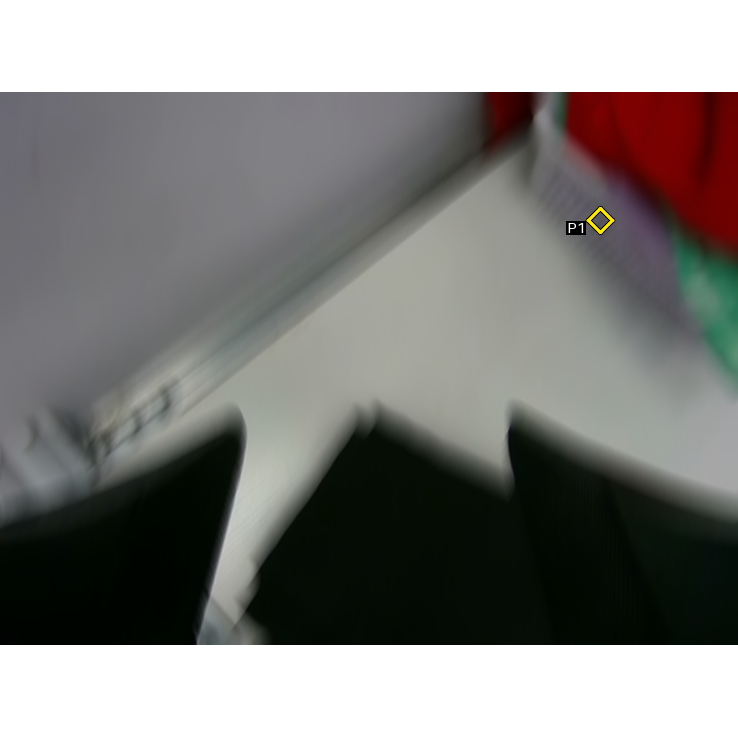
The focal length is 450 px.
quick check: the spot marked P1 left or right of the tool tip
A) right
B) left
A) right
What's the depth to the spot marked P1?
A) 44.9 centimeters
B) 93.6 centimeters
A) 44.9 centimeters
